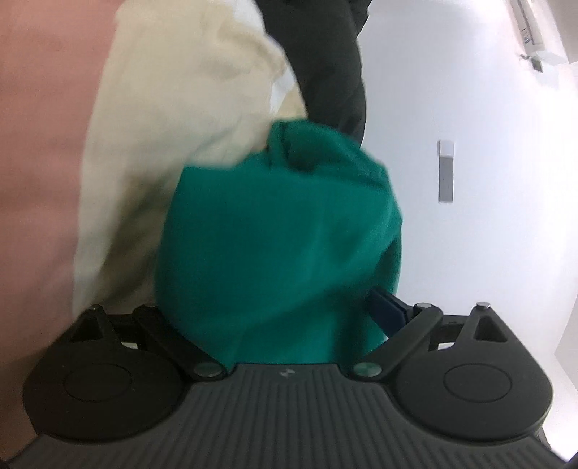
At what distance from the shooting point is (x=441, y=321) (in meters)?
0.09

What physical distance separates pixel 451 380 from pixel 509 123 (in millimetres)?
1935

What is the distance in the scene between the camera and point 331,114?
1.396 feet

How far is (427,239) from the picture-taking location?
1.53 metres

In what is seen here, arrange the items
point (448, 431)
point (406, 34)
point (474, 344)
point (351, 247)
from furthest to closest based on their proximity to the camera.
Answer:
point (406, 34) → point (351, 247) → point (474, 344) → point (448, 431)

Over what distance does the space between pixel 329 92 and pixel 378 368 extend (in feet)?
1.36

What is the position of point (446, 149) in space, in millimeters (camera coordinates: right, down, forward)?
(950, -494, 1371)

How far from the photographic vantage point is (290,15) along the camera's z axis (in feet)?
0.84

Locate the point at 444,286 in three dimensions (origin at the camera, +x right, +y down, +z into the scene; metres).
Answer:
(1.035, 0.368, 1.560)

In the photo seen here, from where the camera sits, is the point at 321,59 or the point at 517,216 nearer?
the point at 321,59

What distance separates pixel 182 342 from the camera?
74mm

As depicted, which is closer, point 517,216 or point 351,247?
point 351,247

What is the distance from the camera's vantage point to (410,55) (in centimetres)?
126.0

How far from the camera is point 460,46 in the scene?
1139 millimetres

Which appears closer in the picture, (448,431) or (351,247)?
(448,431)

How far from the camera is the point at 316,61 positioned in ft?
1.07

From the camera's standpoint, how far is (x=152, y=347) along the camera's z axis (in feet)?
0.25

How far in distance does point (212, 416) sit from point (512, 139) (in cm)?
197.6

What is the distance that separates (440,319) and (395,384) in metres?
0.04

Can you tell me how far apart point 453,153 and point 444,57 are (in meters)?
0.62

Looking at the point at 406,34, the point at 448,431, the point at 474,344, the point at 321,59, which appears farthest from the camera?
the point at 406,34

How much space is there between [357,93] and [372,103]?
3.944 ft

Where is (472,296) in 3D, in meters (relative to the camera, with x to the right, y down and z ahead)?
(1.272, 0.450, 1.514)
